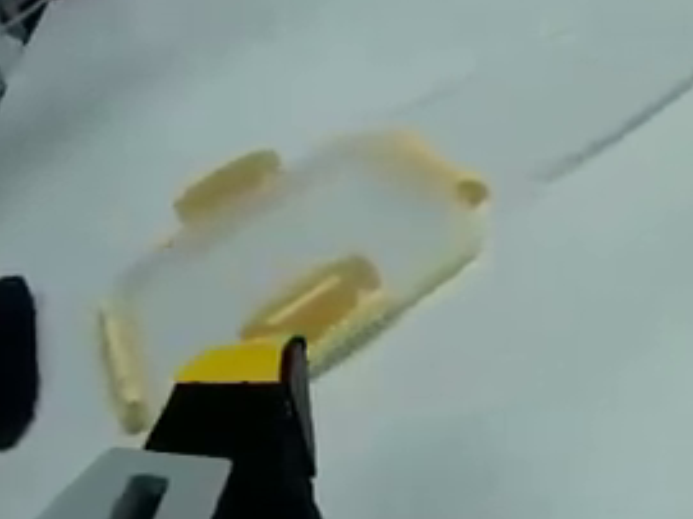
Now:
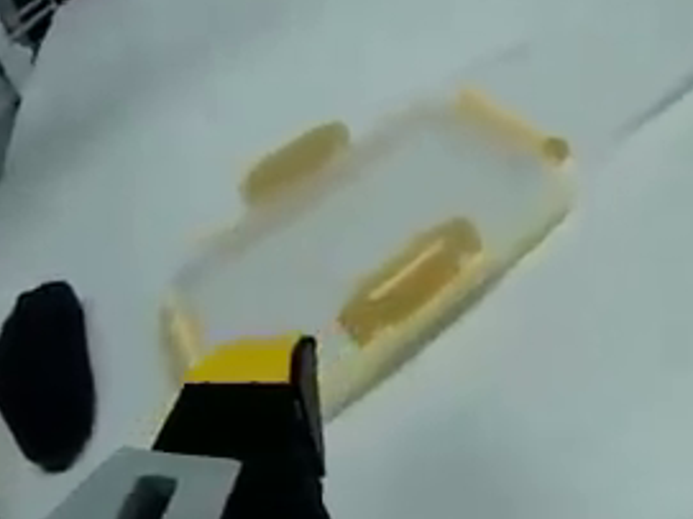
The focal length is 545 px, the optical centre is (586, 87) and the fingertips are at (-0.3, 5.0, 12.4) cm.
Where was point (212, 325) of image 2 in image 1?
[148, 331]
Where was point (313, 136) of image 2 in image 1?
[243, 163]
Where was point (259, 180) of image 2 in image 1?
[194, 199]
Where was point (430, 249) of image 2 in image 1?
[326, 283]
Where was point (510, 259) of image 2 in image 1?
[410, 298]
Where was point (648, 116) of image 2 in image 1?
[574, 161]
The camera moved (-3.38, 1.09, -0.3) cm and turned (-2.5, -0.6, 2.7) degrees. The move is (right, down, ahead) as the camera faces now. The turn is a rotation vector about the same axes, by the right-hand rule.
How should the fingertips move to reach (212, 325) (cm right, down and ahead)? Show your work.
Same point in image 1: (148, 331)
Lens distortion: too large to triangulate
Depth by eye ≈ 17.8 cm
Right of the camera ≈ -16.2 cm
Down from the camera ≈ 10.3 cm
Offset = (right, down, depth) - fingertips = (-16.2, 10.3, 17.8) - (-0.3, 5.0, 12.4) = (-15.9, 5.3, 5.4) cm
Between the fingers? no
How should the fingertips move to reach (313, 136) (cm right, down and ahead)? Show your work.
Same point in image 1: (243, 163)
Lens distortion: too large to triangulate
Depth by eye ≈ 22.6 cm
Right of the camera ≈ -12.5 cm
Down from the camera ≈ 2.2 cm
Offset = (right, down, depth) - fingertips = (-12.5, 2.2, 22.6) - (-0.3, 5.0, 12.4) = (-12.2, -2.8, 10.2) cm
Between the fingers? no
